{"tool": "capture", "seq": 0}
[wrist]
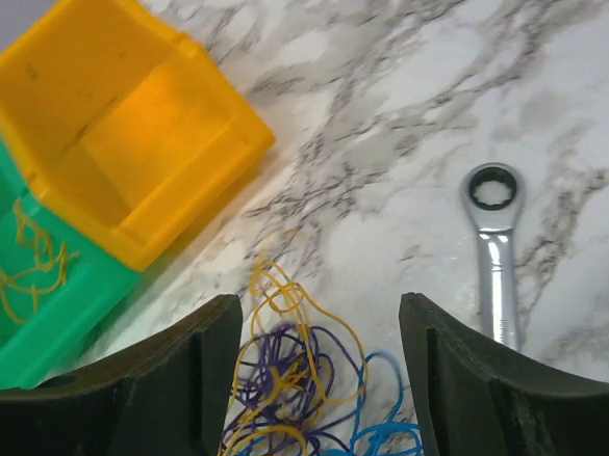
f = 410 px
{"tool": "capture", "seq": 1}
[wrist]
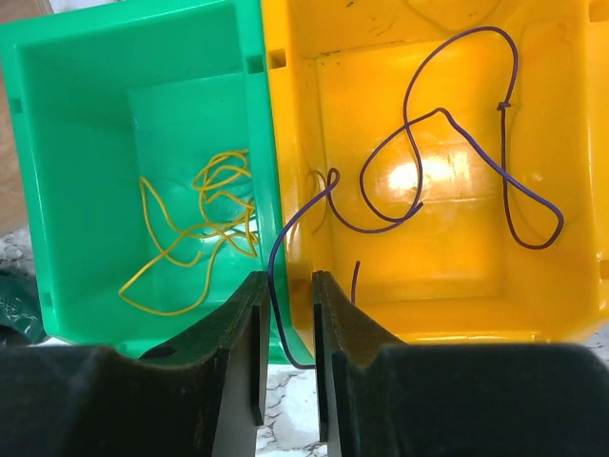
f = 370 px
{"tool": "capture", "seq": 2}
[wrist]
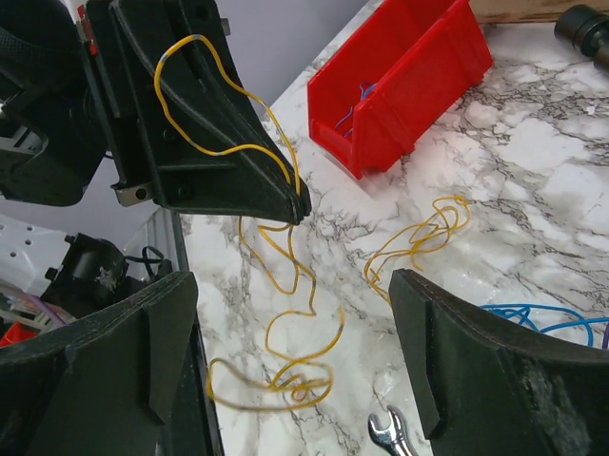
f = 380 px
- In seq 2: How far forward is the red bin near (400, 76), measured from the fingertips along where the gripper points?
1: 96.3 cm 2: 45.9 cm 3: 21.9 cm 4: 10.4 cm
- 3
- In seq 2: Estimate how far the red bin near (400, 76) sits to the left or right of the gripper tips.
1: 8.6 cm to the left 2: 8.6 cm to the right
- 2
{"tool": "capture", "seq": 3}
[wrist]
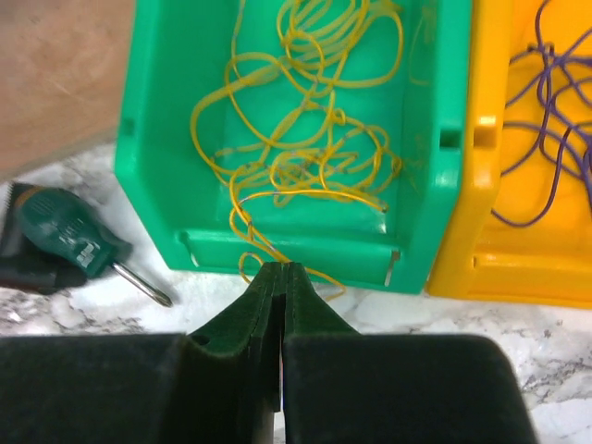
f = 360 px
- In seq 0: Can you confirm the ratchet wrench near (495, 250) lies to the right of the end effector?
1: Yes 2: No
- 1
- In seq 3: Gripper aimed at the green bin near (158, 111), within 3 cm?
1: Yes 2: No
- 2
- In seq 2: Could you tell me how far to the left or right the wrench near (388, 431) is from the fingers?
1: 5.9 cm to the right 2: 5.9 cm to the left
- 1
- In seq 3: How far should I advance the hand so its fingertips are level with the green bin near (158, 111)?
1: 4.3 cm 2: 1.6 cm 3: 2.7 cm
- 1
